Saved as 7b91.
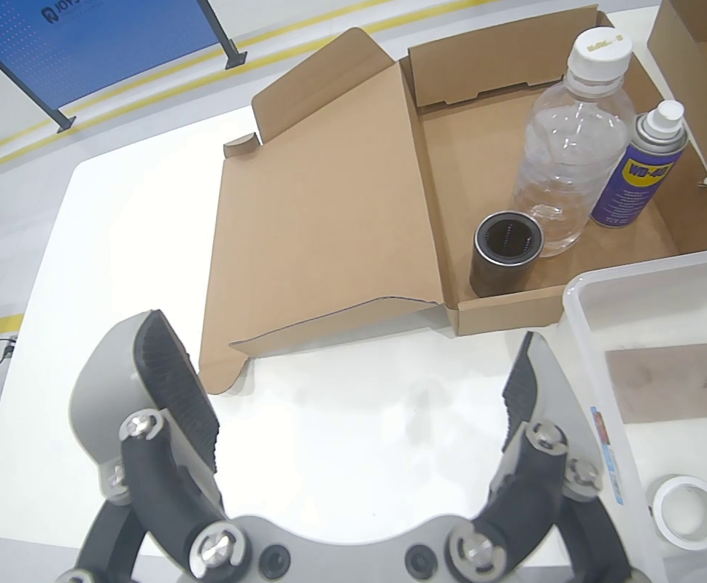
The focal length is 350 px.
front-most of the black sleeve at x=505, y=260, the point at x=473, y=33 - the black sleeve at x=505, y=260
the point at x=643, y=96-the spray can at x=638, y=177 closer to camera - the spray can at x=638, y=177
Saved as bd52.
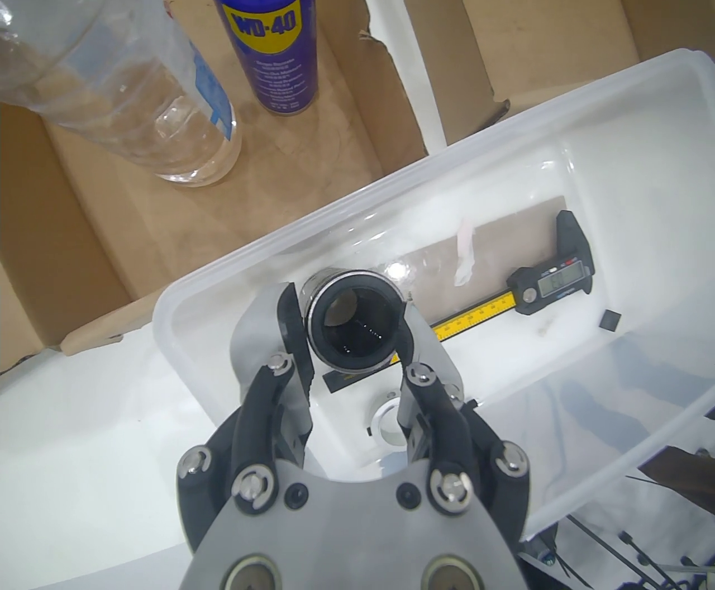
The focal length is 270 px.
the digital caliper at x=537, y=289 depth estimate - 19.9 cm
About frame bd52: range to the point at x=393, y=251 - 20.0 cm
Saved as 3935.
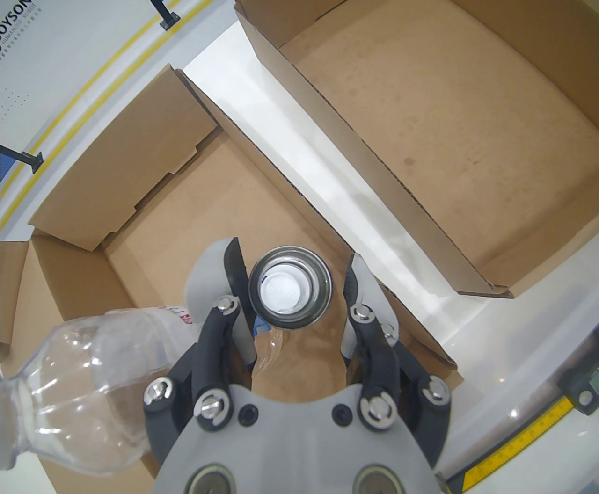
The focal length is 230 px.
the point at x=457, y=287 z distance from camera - 17.2 cm
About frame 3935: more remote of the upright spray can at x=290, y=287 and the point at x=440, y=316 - the point at x=440, y=316
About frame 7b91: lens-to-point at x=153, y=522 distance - 6.4 cm
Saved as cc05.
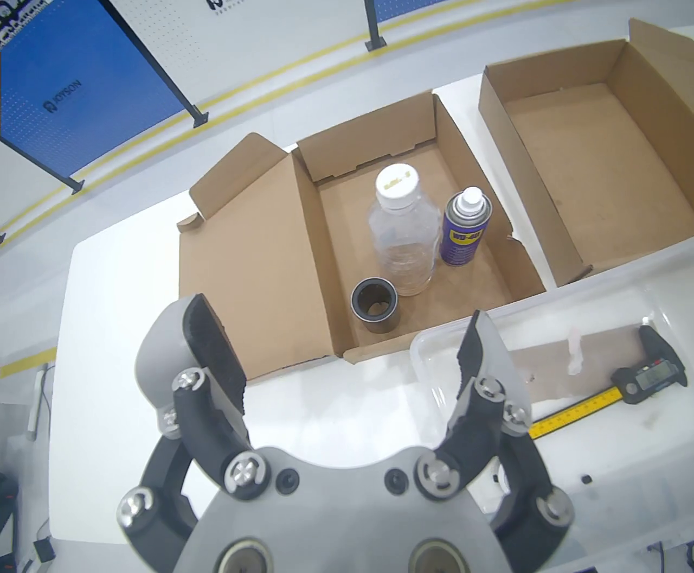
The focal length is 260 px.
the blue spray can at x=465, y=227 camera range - 25.2 cm
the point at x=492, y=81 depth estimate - 35.3 cm
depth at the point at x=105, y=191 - 221.8 cm
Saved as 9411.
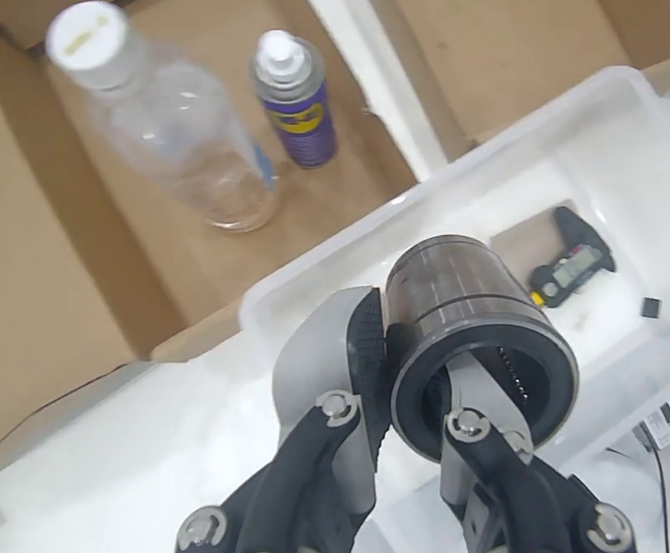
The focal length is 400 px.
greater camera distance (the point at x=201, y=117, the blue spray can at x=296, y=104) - the blue spray can at x=296, y=104
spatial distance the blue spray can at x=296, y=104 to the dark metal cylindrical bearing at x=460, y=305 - 19.1 cm
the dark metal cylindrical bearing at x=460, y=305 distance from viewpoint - 11.3 cm
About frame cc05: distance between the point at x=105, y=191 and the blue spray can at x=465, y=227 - 312.7 cm
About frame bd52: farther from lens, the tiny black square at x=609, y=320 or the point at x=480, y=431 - the tiny black square at x=609, y=320
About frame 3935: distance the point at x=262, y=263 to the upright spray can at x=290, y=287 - 1.8 cm
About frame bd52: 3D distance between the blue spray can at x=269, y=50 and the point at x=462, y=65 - 10.4 cm
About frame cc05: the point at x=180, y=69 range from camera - 176.9 cm
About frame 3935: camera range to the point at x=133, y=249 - 25.0 cm
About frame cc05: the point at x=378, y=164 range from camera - 41.2 cm
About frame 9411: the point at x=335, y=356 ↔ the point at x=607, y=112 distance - 28.2 cm
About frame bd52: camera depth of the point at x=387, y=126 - 15.4 cm
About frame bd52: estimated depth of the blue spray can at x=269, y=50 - 11.7 cm
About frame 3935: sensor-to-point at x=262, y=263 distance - 10.6 cm
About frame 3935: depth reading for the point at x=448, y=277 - 17.7 cm
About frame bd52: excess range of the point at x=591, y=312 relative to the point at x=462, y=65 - 8.5 cm
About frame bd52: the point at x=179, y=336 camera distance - 10.4 cm
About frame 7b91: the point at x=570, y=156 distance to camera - 22.4 cm
